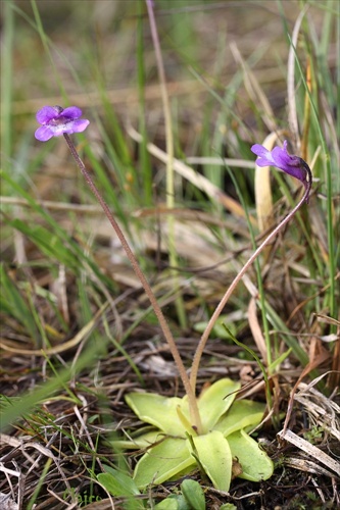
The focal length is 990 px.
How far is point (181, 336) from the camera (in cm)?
40.8
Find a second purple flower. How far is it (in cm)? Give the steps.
Pixel: (282, 161)
Endpoints: (251, 147), (307, 173)
Apparent size = sqrt((307 - 251)^2 + (173 - 147)^2) = 62 px
Physical size ≈ 1.9 cm
Distance = focal length * physical size / apparent size = 990 * 1.9 / 62 = 30.3 cm
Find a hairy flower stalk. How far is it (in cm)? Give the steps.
Pixel: (75, 124)
Endpoints: (53, 106), (200, 430)
Apparent size = sqrt((200 - 53)^2 + (430 - 106)^2) = 356 px
Physical size ≈ 11.1 cm
Distance = focal length * physical size / apparent size = 990 * 11.1 / 356 = 30.9 cm
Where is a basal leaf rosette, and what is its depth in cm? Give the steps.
Pixel: (196, 448)
Endpoints: (114, 442), (257, 444)
Apparent size = sqrt((257 - 114)^2 + (444 - 442)^2) = 143 px
Physical size ≈ 4.9 cm
Distance = focal length * physical size / apparent size = 990 * 4.9 / 143 = 33.9 cm
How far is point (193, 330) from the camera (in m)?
0.41
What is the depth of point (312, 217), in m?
0.38
